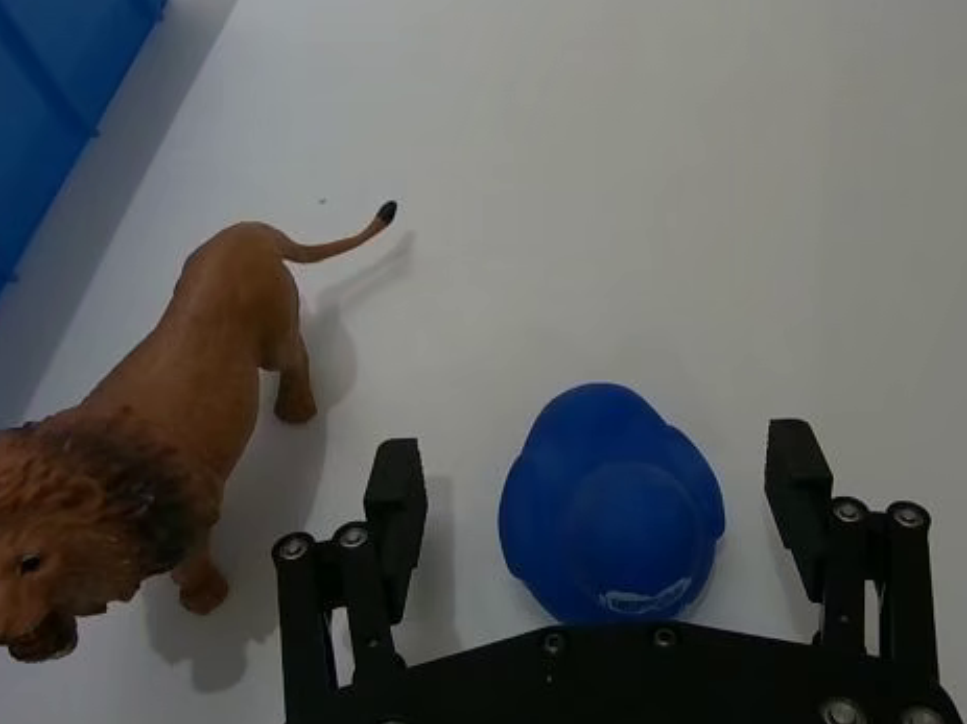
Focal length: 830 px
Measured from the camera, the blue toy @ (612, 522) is 0.15 metres away.
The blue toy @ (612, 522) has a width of 0.05 metres.
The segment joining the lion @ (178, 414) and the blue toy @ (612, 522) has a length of 0.08 metres.
